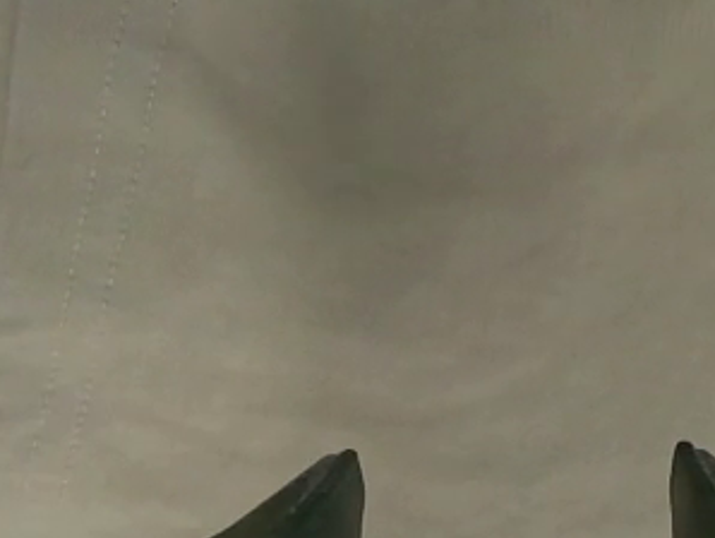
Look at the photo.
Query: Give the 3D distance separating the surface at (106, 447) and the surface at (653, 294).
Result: I'd say 115 mm.
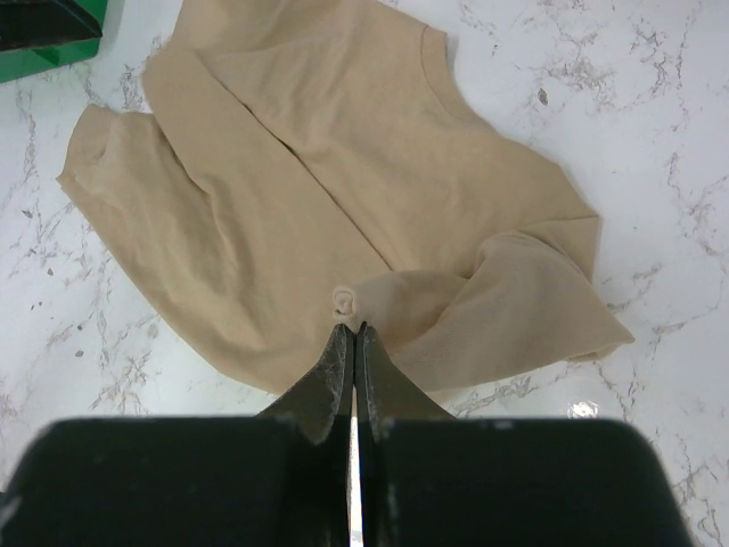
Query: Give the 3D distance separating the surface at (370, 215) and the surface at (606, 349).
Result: I'd say 176 mm.
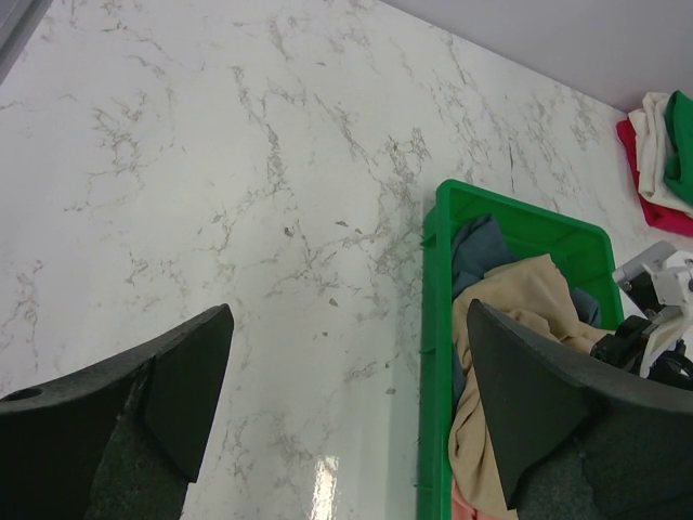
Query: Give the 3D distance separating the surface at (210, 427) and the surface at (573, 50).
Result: I'd say 784 mm.
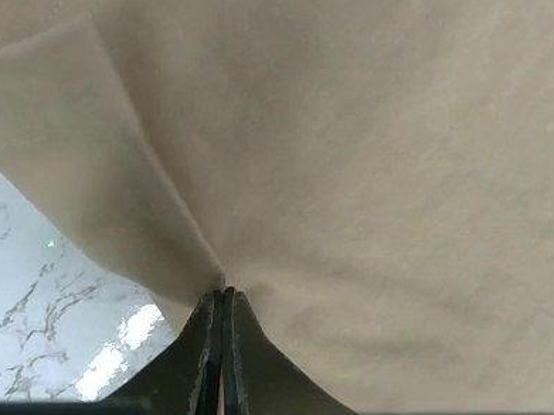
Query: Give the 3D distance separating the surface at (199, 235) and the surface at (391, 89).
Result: I'd say 69 mm.
